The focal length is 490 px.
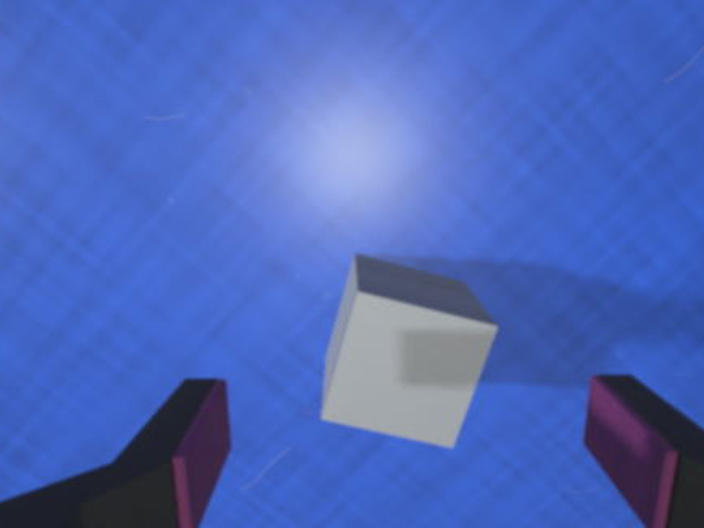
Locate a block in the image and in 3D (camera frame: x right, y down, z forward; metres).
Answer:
(405, 353), at (0.014, 0.023, 0.125)

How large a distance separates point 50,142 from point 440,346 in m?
0.13

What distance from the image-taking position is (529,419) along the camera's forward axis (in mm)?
174

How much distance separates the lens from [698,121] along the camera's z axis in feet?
0.48

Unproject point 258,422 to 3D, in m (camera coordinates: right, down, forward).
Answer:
(-0.033, 0.056, 0.172)

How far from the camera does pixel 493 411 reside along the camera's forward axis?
17.2cm

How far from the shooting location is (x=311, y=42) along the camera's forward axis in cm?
13.8

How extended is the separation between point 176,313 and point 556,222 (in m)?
0.13

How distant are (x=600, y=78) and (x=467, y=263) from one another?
67 millimetres

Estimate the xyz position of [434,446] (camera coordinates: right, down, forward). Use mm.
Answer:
(30, 66, 176)

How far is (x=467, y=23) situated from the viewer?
5.41 inches

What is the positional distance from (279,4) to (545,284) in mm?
118

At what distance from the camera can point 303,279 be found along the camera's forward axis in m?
0.16

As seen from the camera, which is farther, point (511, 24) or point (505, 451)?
point (505, 451)

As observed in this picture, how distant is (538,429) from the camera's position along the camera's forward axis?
0.17 meters

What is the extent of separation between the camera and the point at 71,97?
0.465ft

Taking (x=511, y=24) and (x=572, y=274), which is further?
(x=572, y=274)
